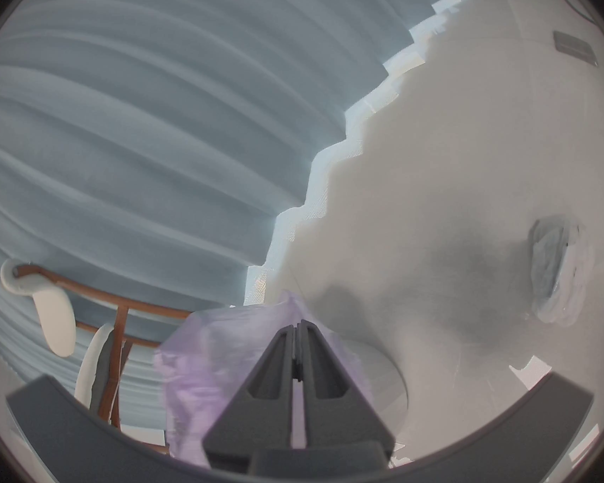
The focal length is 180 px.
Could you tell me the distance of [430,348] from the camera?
18.2 cm

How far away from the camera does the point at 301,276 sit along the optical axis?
42.5 centimetres

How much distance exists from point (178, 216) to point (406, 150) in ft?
1.753

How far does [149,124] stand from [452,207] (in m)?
0.575

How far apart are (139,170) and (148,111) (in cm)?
14.3

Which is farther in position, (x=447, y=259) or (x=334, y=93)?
(x=334, y=93)

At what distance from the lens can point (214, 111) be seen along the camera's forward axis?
1.087 ft

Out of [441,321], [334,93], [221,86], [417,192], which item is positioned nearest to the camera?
[441,321]

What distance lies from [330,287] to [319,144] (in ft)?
1.276

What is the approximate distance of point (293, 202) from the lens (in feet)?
1.583

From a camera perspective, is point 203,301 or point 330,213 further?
point 203,301

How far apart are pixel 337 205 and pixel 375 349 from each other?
30.2cm

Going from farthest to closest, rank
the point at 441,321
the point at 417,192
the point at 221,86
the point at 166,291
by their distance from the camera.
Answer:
the point at 166,291
the point at 221,86
the point at 417,192
the point at 441,321

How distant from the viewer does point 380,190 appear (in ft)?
1.085

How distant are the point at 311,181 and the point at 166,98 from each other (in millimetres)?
412

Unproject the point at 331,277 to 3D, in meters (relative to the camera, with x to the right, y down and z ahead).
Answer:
(0.059, 0.071, 0.356)

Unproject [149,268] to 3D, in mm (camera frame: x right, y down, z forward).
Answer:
(-449, 82, 438)

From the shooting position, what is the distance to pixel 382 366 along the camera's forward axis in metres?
0.205

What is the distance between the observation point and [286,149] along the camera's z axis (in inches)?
17.97

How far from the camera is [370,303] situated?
0.899 ft

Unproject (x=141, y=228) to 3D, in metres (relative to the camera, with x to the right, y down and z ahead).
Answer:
(-0.445, -0.031, 0.405)

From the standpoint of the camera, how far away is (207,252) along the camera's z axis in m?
0.539

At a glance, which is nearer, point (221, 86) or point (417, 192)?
point (417, 192)
